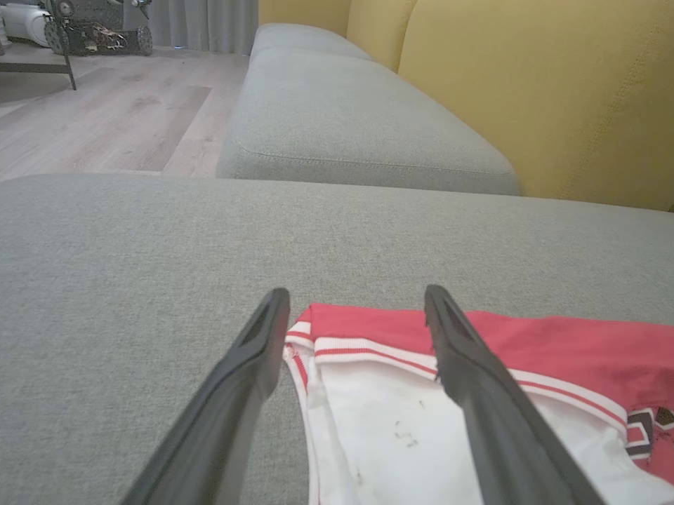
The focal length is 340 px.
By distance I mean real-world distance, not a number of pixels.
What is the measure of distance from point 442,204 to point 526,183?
16.74 inches

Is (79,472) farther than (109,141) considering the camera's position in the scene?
No

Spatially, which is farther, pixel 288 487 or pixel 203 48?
pixel 203 48

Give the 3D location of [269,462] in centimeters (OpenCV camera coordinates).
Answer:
(-3.0, 9.3, 14.8)

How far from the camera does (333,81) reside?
90.6 centimetres

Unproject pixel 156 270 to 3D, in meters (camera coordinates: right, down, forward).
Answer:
(-0.123, 0.012, 0.239)

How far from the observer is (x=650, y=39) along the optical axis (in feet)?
1.588

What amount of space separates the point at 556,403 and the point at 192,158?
53.94 inches

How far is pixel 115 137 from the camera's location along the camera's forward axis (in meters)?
1.373

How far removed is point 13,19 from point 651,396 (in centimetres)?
382.2

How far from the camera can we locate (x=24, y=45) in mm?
2543

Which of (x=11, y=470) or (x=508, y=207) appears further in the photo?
(x=508, y=207)

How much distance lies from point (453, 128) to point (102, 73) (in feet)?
7.616

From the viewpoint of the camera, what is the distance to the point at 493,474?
0.187 ft

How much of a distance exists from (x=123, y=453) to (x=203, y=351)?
57mm

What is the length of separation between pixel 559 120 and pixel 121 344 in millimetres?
740

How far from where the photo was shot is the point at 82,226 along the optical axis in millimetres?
278

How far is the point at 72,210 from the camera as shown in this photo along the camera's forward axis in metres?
0.300

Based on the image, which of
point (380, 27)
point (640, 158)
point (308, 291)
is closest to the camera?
point (308, 291)

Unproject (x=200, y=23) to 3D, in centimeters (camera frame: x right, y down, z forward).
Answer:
(-119.9, -201.9, 310.1)

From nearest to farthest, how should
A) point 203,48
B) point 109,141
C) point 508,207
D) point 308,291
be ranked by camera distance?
1. point 308,291
2. point 508,207
3. point 109,141
4. point 203,48

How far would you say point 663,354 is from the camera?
17.1 cm

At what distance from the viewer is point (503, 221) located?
357mm
